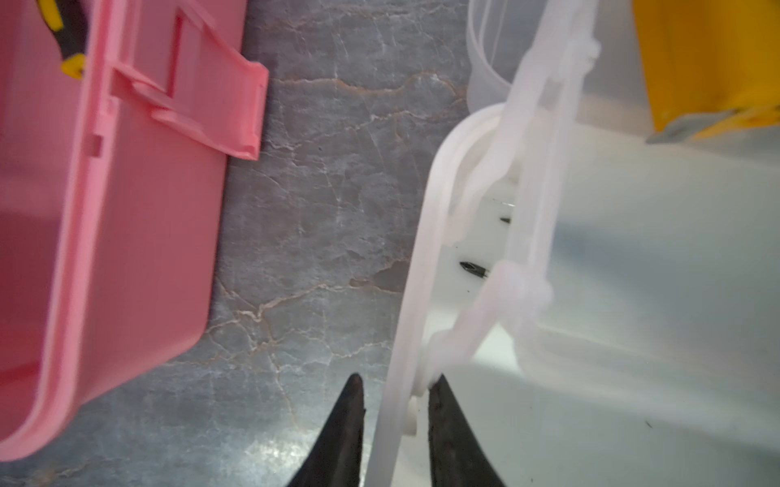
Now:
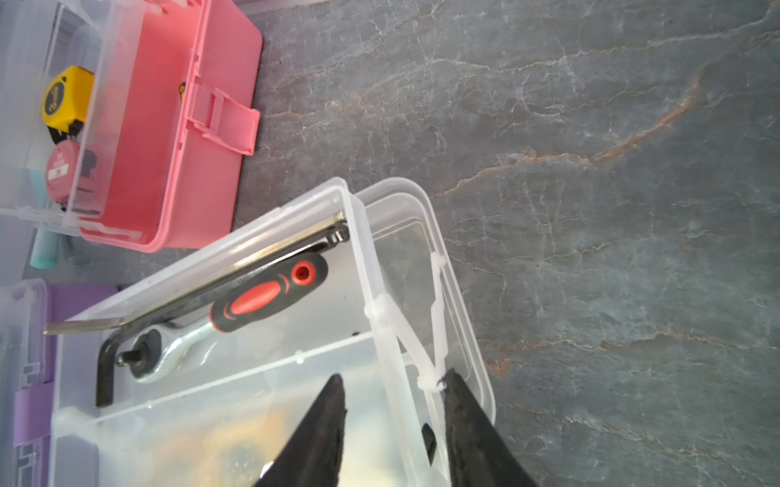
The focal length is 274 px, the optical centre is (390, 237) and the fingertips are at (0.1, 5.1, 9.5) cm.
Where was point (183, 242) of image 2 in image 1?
[114, 381]
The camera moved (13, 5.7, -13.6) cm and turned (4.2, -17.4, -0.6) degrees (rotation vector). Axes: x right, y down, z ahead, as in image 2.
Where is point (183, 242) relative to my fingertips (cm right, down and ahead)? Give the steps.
Match in image 1: (114, 381)
Lens distortion: small
Without the rotation = (114, 381) rotated by (-4.2, 17.4, 0.6) degrees = (238, 372)
Disparity in y = 372 - 242 = 130 px
Pixels from centre = 372 - 237 = 135 px
Depth = (focal length * move down - pixels from centre * move ahead) / disparity = (274 * 5.7 - 135 * (-13.6)) / 130 = (1561.8 - (-1836)) / 130 = 3397.8 / 130 = 26.1 cm
Right of the camera = (x - centre x) * depth / focal length = (183 - 390) * 26.1 / 274 = -19.7 cm
Down from the camera = (y - centre y) * depth / focal length = (242 - 237) * 26.1 / 274 = 0.5 cm
Offset = (right, down, depth) - fingertips = (-19.7, 0.5, 26.1) - (0.1, 5.1, 9.5) = (-19.8, -4.6, 16.6) cm
Between the fingers? no
